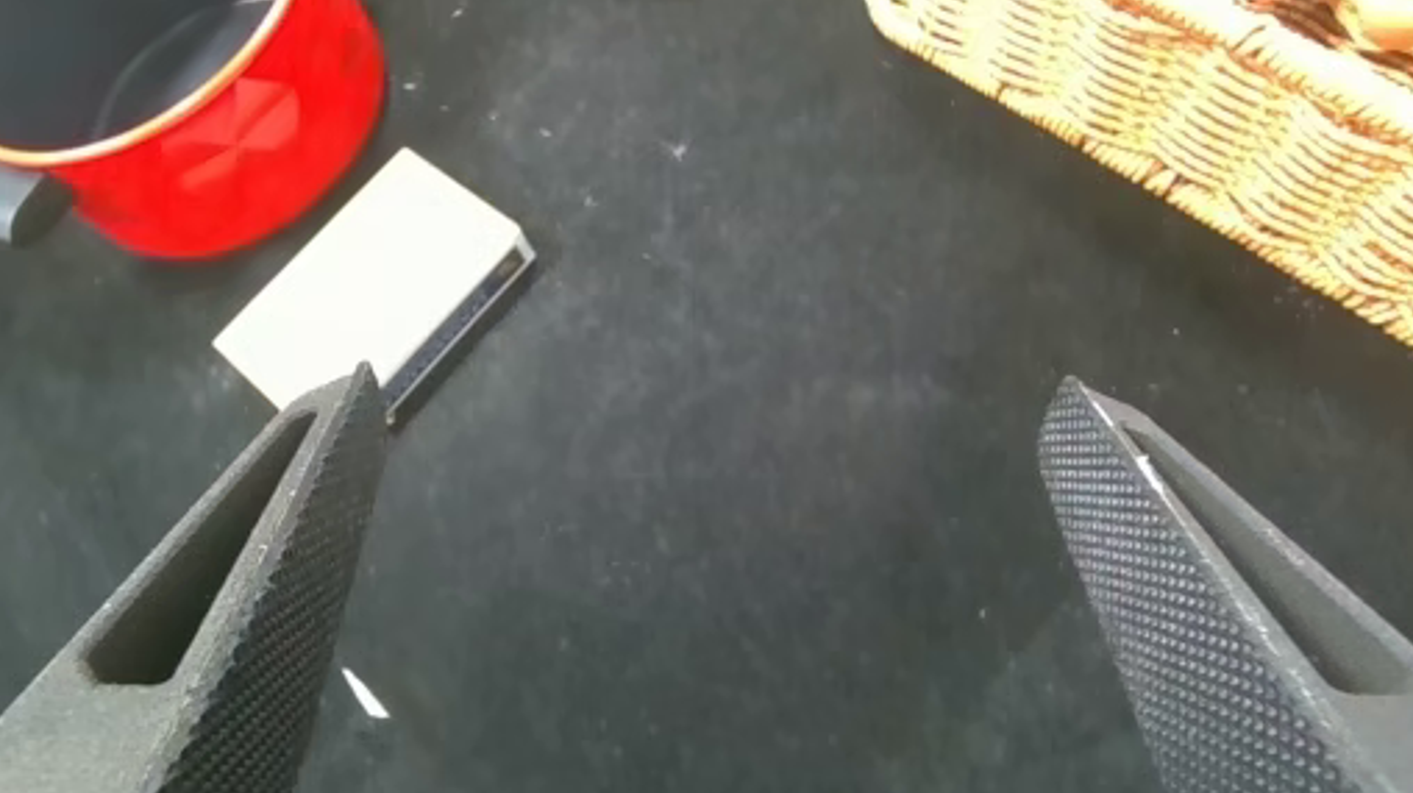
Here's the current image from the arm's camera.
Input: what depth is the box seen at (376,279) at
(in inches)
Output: Roughly 11.9 inches.
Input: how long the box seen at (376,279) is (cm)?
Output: Roughly 9.6 centimeters.
